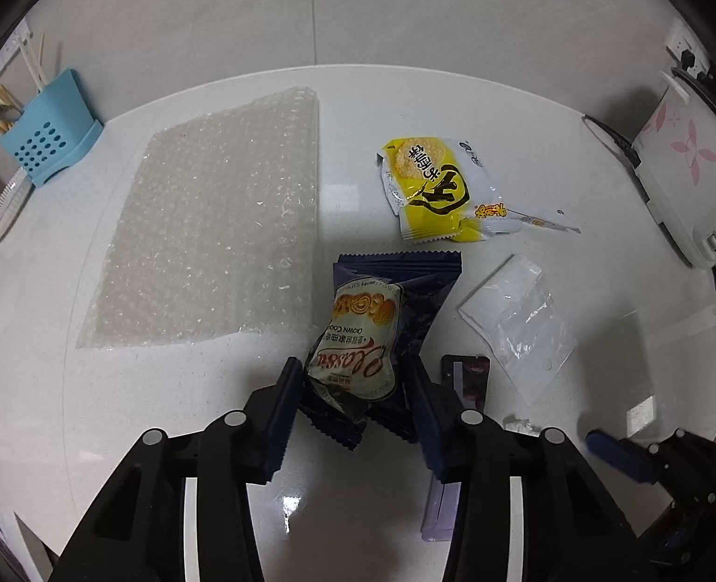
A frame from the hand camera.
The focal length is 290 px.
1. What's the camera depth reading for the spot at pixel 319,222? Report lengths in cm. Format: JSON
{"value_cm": 17.4}
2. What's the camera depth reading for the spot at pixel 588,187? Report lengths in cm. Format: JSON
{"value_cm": 21.3}
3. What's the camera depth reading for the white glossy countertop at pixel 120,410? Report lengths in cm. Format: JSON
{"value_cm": 12.2}
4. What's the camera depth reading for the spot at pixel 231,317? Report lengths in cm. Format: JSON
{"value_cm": 14.9}
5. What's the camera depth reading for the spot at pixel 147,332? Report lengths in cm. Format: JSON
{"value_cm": 14.2}
